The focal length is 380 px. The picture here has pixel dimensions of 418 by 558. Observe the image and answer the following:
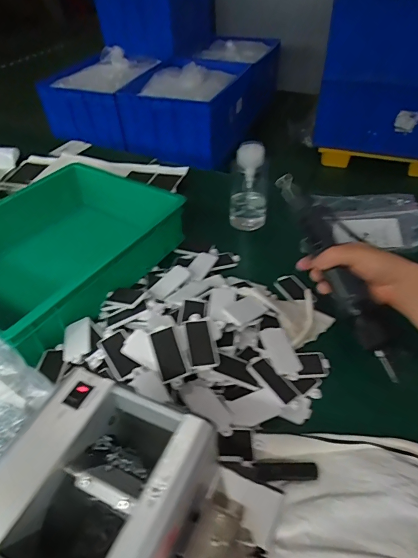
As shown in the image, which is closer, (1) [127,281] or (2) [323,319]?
(2) [323,319]

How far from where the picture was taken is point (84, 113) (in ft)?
6.259

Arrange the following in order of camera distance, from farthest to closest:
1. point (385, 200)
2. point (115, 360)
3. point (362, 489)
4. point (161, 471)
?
point (385, 200), point (115, 360), point (362, 489), point (161, 471)

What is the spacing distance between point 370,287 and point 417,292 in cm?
4.9

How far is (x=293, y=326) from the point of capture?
0.478 meters

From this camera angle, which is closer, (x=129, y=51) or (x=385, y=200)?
(x=385, y=200)

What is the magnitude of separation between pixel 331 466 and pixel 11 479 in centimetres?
28.2

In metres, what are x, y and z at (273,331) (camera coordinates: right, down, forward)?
(0.080, 0.065, 0.470)

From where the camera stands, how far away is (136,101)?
1788mm

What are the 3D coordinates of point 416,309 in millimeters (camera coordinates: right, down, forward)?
(240, 35, 437)

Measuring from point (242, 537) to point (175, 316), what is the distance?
0.823 ft

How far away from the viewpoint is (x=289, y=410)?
406 mm

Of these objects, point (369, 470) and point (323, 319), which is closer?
point (369, 470)

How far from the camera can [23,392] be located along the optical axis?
407 millimetres

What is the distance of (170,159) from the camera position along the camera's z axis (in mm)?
1949

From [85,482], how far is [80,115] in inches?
79.00

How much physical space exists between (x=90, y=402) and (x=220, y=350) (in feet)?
0.625

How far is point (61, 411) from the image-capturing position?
270 mm

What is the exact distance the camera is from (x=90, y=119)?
192.3 centimetres

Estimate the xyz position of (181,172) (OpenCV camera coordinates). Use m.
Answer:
(-0.055, -0.212, 0.757)

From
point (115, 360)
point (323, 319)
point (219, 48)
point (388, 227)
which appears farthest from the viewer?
point (219, 48)

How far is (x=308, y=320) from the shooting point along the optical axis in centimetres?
48.8

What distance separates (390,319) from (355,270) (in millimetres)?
72
